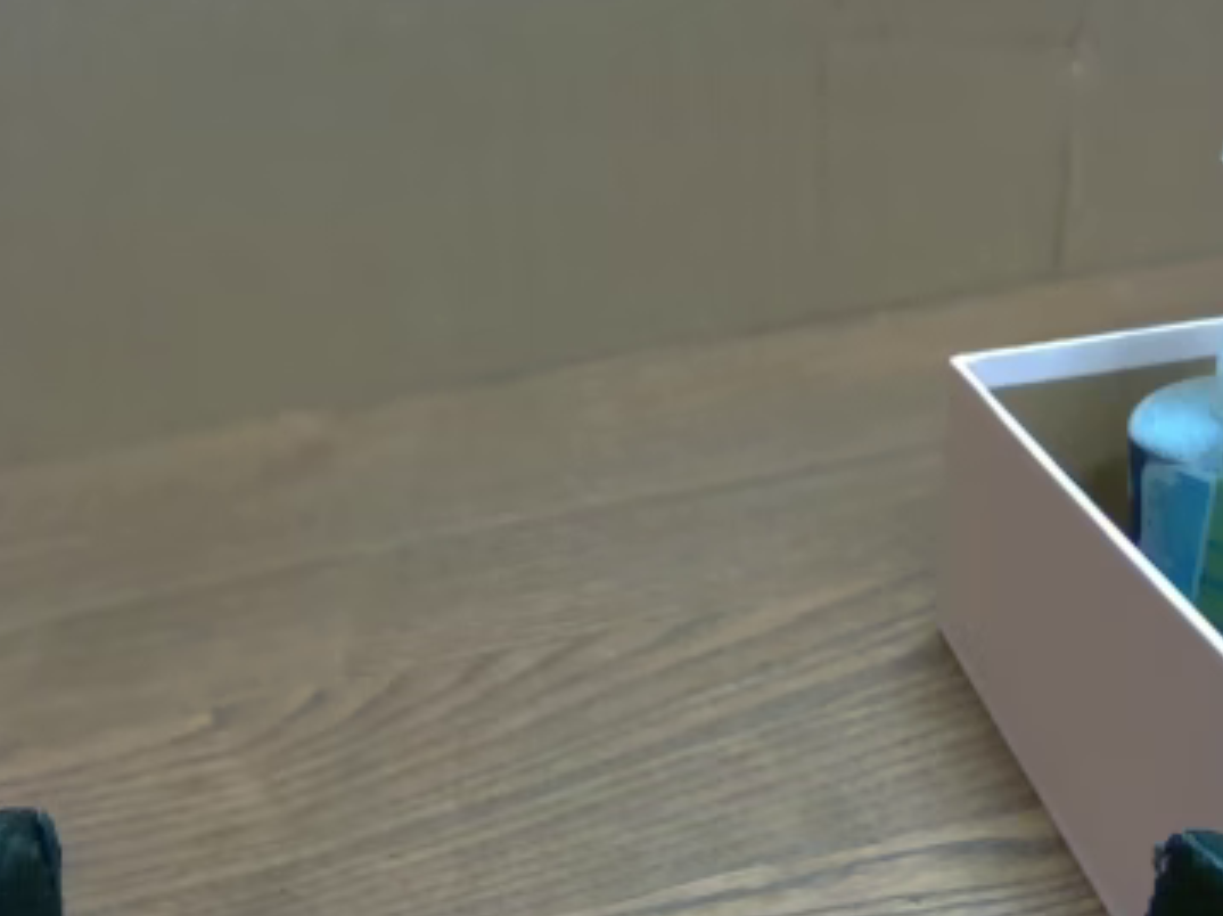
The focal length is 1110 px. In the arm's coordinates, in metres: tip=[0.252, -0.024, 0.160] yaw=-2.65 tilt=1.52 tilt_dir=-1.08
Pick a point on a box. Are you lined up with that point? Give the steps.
Box: pixel (1122, 644)
Spot straight below the gripper: below the image
Offset right in the image ≈ 0.108 m
Offset up in the image ≈ 0.134 m
Image right, in the arm's axes = (cos(yaw), sin(yaw)) = (cos(-2.65), sin(-2.65)) = (-0.882, -0.472)
Image up, in the arm's axes = (-sin(yaw), cos(yaw)) = (0.472, -0.882)
Move = offset right × image right + offset up × image up = 0.108 × (-0.882, -0.472) + 0.134 × (0.472, -0.882) = (-0.032, -0.169) m
New position = tip + move = (0.252, -0.024) + (-0.032, -0.169) = (0.220, -0.193) m
Distance to move = √((-0.032)² + (-0.169)²) = 0.172 m
Lined up (within 0.02 m)? 0.172 ≥ 0.02, so no
